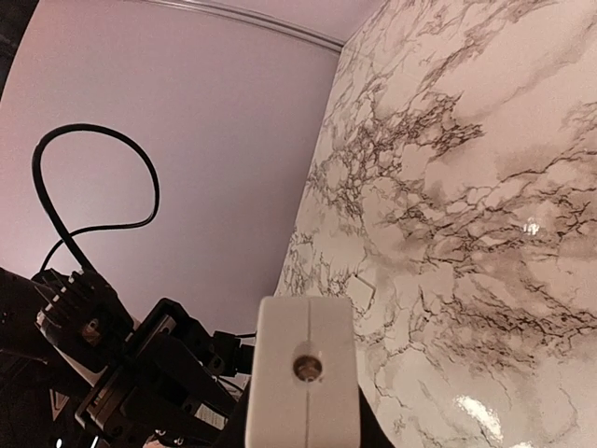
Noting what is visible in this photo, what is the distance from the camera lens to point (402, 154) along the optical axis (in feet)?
1.08

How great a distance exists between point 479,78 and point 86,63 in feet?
2.91

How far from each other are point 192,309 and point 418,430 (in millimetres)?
702

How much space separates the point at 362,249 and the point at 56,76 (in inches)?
34.90

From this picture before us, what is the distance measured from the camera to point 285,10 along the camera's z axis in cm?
67.8

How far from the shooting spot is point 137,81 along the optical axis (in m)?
0.70

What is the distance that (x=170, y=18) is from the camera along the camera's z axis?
698mm

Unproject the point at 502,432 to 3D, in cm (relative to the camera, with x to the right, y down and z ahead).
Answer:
(11.6, 11.6, 12.4)

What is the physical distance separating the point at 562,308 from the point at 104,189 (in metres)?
0.86

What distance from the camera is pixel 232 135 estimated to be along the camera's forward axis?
0.76 meters

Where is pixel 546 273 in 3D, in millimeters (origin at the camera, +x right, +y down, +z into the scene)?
(137, 28, 134)

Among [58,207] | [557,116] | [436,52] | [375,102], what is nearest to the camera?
[557,116]

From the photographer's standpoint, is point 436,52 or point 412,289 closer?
point 412,289

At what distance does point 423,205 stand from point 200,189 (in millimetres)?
601

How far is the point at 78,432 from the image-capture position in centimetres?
353.3

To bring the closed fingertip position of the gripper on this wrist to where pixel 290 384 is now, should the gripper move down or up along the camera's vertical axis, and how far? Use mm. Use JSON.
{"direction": "up", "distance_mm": 23}

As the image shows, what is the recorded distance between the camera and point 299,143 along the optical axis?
0.79 meters

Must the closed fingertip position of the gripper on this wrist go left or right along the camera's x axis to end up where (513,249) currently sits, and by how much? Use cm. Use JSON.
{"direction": "right", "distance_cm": 13.2}

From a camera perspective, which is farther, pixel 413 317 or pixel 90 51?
pixel 90 51

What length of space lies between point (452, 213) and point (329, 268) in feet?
0.82

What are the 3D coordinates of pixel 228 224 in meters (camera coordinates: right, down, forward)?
(-0.155, 0.007, 0.782)

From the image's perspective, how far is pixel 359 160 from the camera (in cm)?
44.9

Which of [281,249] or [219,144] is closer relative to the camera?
[219,144]

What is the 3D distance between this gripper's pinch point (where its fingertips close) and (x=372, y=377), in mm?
213

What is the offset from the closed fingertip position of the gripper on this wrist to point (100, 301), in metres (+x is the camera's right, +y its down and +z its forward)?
(-0.082, -0.018, 0.022)

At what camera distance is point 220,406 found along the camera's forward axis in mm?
145

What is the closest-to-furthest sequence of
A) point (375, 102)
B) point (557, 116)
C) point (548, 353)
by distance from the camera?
point (548, 353)
point (557, 116)
point (375, 102)
